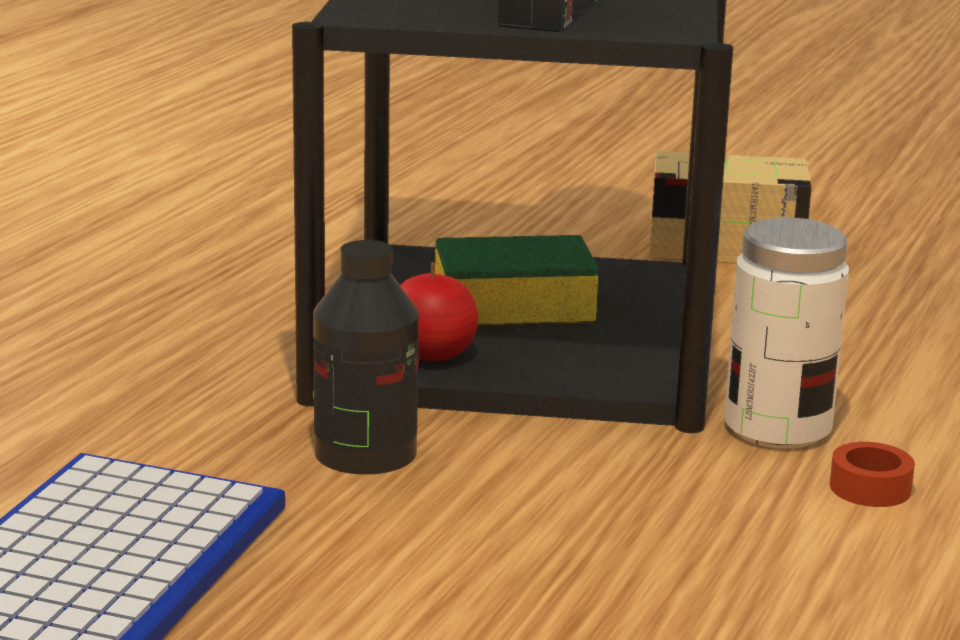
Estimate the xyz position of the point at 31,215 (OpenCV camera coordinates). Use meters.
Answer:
(-0.359, -0.084, 1.539)

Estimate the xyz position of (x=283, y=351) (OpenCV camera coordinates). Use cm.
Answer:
(-13.2, 2.1, 129.6)

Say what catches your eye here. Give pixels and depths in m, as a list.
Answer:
- sponge [523,277]: 1.299 m
- bottle [365,366]: 1.103 m

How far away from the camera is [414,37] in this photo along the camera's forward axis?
1.13 metres

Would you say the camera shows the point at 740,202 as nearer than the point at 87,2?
Yes

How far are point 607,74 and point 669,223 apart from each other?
0.55m

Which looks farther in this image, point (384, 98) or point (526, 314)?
point (384, 98)

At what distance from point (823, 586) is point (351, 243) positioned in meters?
0.33

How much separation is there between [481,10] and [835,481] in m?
0.36

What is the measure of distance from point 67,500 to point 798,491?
418 millimetres

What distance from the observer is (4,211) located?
5.072 feet

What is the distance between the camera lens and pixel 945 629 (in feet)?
3.23

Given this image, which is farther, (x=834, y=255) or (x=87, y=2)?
(x=87, y=2)

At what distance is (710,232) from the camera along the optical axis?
3.751ft

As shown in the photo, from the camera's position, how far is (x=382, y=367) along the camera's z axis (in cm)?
110.5

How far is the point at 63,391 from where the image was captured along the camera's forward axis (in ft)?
4.03

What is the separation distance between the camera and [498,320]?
1307 millimetres

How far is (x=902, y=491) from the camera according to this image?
1.11m
